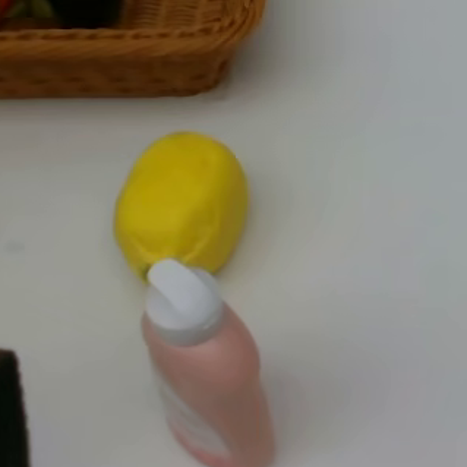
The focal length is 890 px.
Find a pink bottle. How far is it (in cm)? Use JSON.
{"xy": [204, 349], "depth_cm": 33.0}
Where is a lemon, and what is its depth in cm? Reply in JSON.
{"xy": [180, 210], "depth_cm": 43.4}
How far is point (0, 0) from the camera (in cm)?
56.7
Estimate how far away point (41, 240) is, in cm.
48.9
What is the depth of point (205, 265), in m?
0.449
